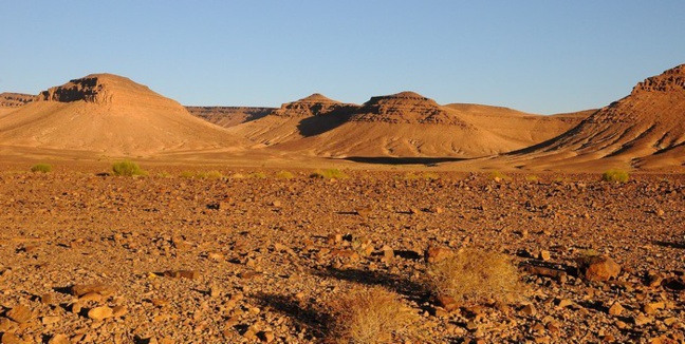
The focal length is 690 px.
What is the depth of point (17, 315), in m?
7.01
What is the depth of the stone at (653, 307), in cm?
767.6
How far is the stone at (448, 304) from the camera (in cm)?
764.8
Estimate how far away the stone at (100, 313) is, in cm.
705.5
